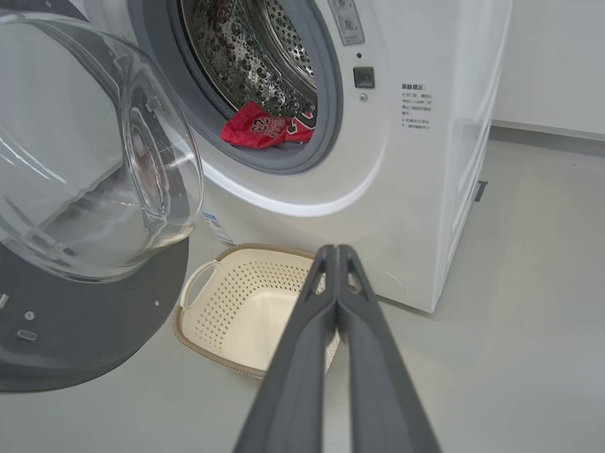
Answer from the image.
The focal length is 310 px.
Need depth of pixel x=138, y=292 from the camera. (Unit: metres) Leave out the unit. 0.35
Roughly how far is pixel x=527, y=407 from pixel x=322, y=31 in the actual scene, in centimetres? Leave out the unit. 60
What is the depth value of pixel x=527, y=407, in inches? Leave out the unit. 17
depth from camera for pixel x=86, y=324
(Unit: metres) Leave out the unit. 0.28
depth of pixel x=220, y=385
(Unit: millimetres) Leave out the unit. 581
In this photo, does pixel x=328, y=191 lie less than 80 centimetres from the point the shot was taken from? Yep.
